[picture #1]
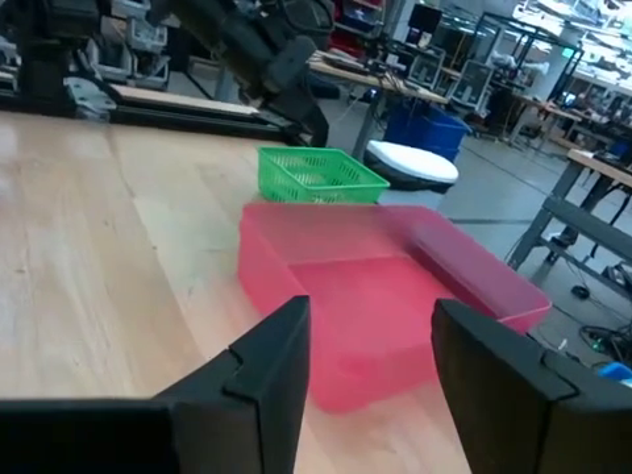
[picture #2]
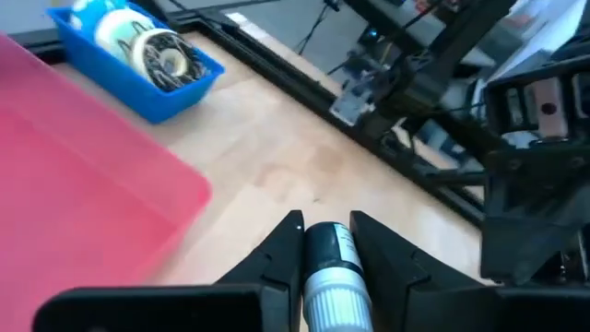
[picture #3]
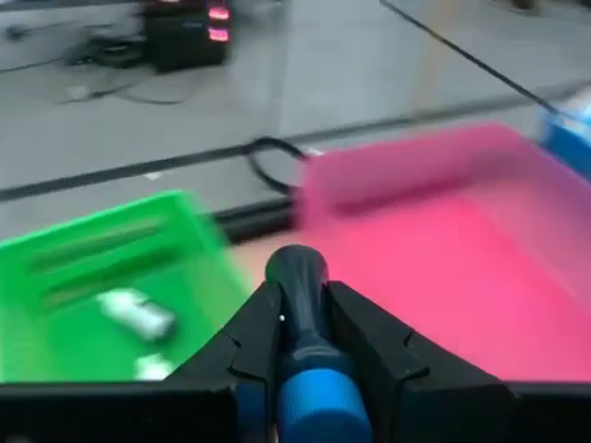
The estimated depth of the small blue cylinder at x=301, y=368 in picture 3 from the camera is 0.07 metres.
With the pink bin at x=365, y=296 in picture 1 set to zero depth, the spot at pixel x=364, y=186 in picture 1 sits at 0.11 metres.
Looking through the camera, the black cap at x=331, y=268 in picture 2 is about 0.08 metres away.
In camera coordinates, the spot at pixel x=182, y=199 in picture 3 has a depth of 0.23 metres.
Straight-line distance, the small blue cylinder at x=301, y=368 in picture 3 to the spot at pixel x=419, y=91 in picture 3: 2.48 metres.
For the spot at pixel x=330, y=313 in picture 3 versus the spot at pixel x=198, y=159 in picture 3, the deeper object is the spot at pixel x=198, y=159 in picture 3.
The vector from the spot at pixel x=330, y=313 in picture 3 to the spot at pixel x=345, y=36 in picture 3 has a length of 2.97 metres.
